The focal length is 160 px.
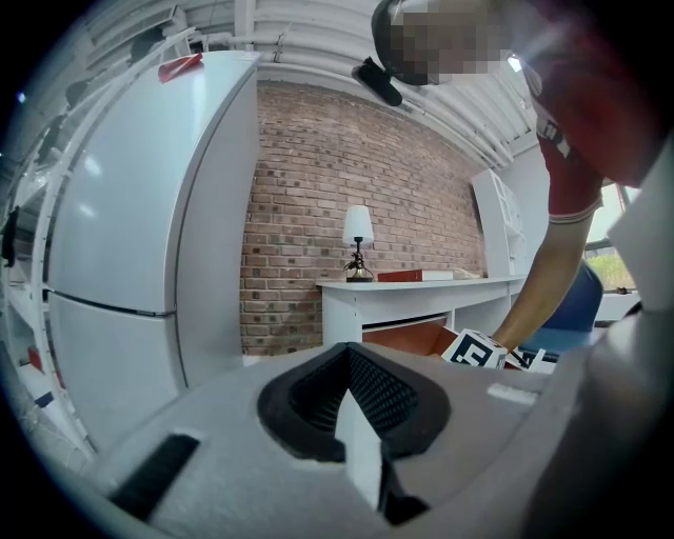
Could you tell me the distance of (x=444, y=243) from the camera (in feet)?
3.92

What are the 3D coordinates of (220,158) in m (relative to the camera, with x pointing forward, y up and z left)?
(0.328, 0.302, 0.329)

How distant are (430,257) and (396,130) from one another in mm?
1241

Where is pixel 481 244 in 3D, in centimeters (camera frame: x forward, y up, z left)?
(141.3, 25.2, -157.3)

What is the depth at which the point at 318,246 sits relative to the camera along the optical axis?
2.869 ft

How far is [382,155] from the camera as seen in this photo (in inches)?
42.83

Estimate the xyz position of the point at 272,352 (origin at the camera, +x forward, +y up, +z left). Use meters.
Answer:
(0.748, -0.448, 0.356)

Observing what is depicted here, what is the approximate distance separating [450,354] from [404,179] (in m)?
1.29

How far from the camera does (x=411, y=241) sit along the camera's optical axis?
1.08m

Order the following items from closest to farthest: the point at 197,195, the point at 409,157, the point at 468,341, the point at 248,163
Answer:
the point at 468,341
the point at 197,195
the point at 248,163
the point at 409,157

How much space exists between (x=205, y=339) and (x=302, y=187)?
2.862ft

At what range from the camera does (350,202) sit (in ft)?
3.15

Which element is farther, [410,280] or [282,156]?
[282,156]

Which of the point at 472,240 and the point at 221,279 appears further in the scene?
the point at 472,240

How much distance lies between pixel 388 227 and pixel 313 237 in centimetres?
50.6

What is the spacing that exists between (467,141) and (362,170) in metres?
1.83

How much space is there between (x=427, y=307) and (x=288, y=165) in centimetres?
103.2

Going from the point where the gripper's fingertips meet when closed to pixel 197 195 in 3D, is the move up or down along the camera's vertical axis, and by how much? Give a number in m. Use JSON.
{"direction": "up", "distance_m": 0.211}

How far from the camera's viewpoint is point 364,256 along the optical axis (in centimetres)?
95.4

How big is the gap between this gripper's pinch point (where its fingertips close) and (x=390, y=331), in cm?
30.2

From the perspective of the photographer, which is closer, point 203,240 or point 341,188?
point 203,240

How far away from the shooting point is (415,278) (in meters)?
0.46

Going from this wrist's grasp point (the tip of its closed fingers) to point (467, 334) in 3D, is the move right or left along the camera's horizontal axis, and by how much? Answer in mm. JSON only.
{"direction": "right", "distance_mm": 187}

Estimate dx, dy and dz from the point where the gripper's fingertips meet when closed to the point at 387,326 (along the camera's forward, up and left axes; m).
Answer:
(0.256, -0.092, -0.107)

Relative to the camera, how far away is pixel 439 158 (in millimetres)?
1340

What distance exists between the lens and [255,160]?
70.9cm

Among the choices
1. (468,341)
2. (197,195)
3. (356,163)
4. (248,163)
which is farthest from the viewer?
(356,163)
